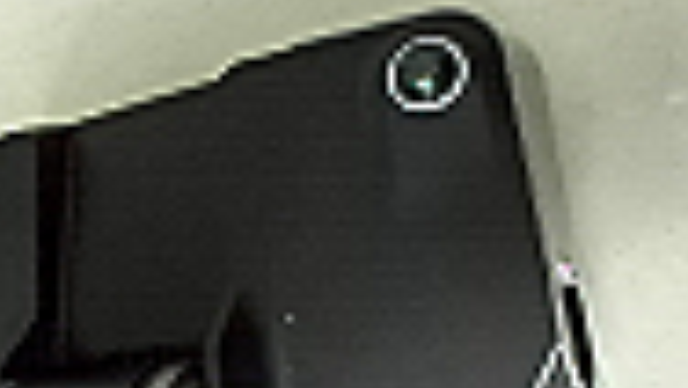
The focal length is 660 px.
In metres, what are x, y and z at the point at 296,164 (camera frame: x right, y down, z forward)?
(-0.036, -0.022, 0.496)

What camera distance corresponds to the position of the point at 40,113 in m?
0.91

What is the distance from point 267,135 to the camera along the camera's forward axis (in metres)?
0.51

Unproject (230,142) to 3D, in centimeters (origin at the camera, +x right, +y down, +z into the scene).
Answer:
(-9.0, -4.1, 51.6)

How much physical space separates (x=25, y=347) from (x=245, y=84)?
0.30m

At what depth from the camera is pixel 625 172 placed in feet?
2.32

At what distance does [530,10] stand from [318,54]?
1.095 feet

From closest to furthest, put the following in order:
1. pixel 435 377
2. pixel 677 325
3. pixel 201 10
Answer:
pixel 435 377
pixel 677 325
pixel 201 10

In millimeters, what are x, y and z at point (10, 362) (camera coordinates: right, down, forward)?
(-290, 147, 536)

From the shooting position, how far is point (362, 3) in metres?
0.80

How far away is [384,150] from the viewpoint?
480mm

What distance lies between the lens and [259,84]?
0.52m

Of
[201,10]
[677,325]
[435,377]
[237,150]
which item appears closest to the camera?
[435,377]

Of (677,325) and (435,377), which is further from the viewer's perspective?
(677,325)

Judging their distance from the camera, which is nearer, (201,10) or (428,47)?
(428,47)

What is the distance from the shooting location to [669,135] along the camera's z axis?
2.306 ft

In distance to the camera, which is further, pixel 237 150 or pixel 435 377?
pixel 237 150

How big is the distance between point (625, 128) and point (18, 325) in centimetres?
61.4

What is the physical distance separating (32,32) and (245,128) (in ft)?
1.93

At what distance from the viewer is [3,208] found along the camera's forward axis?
22.96 inches

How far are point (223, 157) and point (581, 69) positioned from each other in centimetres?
40.7

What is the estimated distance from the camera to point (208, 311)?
1.734 ft

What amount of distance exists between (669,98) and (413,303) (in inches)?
15.80
